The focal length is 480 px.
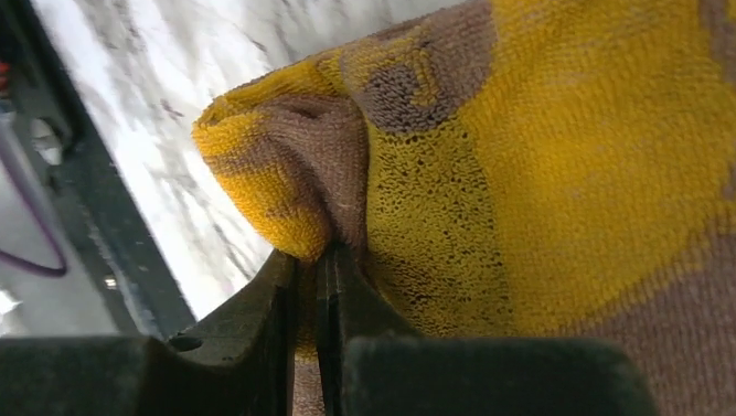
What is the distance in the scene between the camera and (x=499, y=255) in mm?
116

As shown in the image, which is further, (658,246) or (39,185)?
(39,185)

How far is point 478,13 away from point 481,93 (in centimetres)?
1.6

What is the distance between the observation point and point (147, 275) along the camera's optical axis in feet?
0.94

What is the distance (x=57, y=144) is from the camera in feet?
0.89

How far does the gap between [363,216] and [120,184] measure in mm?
192

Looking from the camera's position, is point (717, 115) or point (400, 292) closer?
point (717, 115)

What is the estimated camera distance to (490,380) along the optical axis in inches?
1.32

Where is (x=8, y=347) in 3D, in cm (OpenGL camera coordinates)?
(-2.6, -1.0, -3.2)

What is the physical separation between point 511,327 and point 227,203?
131 millimetres

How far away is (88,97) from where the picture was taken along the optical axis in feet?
0.80

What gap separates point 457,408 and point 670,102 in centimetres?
8.0

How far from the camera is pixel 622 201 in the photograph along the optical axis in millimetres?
97

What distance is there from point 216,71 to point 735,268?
162mm

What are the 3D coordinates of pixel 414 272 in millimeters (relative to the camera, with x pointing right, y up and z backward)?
(12, -17, -127)

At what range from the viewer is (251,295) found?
0.319ft

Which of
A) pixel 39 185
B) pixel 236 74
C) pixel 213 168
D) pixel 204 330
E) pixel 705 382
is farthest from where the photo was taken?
pixel 39 185

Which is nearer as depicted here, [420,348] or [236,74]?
[420,348]

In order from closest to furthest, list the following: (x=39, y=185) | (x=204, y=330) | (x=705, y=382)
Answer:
(x=204, y=330) → (x=705, y=382) → (x=39, y=185)

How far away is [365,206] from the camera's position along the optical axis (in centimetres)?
12.7

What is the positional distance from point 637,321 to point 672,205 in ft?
0.09

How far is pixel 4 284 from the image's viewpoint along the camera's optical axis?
54.6cm

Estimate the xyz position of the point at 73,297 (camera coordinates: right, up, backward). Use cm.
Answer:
(-24.9, -7.6, -38.8)
